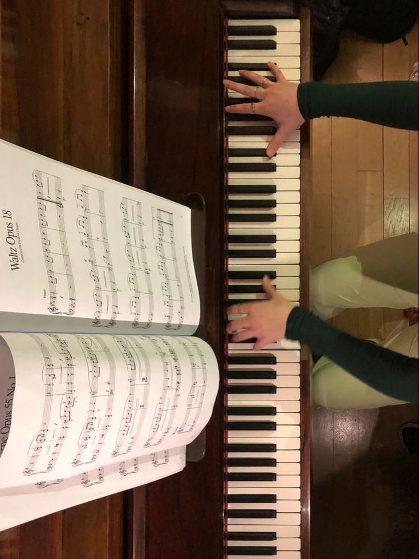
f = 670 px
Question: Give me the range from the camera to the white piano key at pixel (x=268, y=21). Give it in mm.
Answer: 1324

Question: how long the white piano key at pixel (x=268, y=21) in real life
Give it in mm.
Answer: 143

